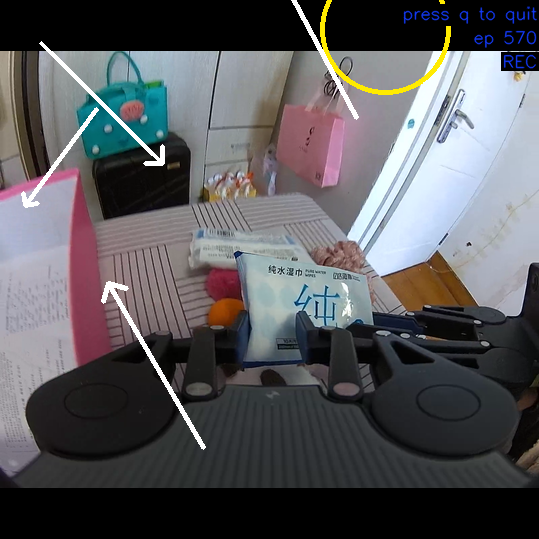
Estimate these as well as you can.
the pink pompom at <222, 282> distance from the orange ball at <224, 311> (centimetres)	3.4
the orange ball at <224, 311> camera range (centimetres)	22.1
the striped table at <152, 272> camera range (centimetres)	26.6
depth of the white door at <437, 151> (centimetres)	65.9
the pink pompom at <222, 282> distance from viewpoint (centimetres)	24.4
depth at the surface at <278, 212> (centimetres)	39.6
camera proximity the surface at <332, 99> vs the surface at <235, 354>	surface at <235, 354>
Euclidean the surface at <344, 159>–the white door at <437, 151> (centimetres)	34.5
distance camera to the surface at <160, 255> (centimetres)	28.5
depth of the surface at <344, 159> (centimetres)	79.8
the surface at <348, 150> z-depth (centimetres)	77.2
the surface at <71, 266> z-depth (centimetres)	13.1
